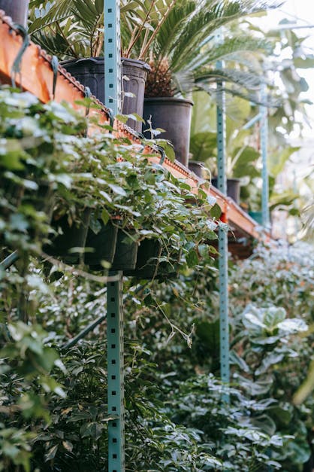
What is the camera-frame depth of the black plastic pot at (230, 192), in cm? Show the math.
Edge pixels: (211, 184), (240, 184)
Physical size across the line of sight ≈ 24.3 cm
Size in the image = 240 - 211 = 29 px
Focal length ≈ 610 px
Distance = focal length * physical size / size in the image = 610 * 24.3 / 29 = 511.1 cm
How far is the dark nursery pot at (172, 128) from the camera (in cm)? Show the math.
Edge pixels: (185, 99), (185, 166)
Physical size across the line of sight ≈ 31.3 cm
Size in the image = 166 - 99 = 67 px
Distance = focal length * physical size / size in the image = 610 * 31.3 / 67 = 285.0 cm
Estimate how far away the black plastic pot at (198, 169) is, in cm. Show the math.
Edge pixels: (189, 160), (210, 177)
Physical size across the line of sight ≈ 15.7 cm
Size in the image = sqrt((210 - 189)^2 + (177 - 160)^2) = 27 px
Distance = focal length * physical size / size in the image = 610 * 15.7 / 27 = 354.7 cm
